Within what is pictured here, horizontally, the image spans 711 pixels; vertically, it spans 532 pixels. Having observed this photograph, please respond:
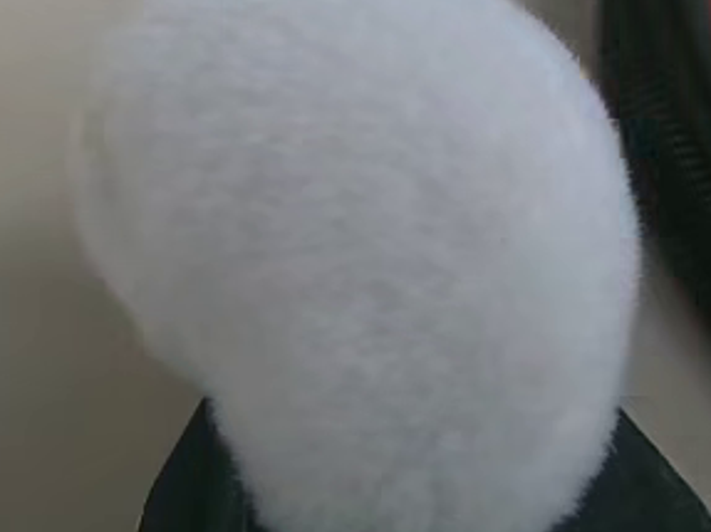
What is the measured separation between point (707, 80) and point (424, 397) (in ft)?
0.255

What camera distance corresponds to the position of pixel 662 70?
0.124m

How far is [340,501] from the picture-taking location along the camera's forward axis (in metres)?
0.062

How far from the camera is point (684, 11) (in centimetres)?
12.6

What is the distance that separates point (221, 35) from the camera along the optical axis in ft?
0.217

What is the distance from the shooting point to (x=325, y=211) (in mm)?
62

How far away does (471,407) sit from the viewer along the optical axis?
0.201 ft

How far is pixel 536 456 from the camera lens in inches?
2.47

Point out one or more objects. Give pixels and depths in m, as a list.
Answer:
- white pompom (365, 253): 0.061 m

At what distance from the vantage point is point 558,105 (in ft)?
0.219

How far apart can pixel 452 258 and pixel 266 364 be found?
0.014 m

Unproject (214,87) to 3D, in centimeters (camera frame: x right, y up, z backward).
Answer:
(-1.0, 1.2, -6.5)

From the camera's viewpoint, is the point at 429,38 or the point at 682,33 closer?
the point at 429,38

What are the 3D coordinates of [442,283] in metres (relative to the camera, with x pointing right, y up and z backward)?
(0.005, -0.001, -0.061)

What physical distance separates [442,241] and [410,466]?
1.4cm

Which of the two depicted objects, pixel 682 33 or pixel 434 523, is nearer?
pixel 434 523
